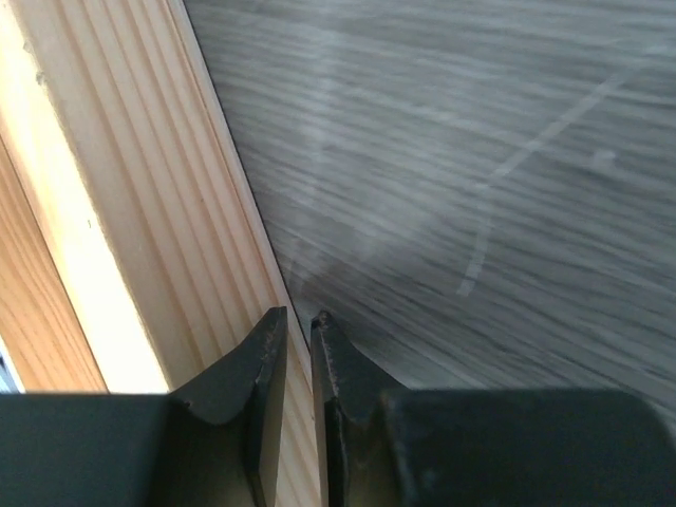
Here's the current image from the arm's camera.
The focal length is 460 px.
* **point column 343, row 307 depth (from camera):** 143 mm
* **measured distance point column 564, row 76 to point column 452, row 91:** 22 mm
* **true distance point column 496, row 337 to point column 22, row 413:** 104 mm
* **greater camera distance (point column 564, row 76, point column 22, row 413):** Point column 564, row 76
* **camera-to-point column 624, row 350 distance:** 98 mm
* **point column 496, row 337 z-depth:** 114 mm
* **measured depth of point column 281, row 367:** 117 mm
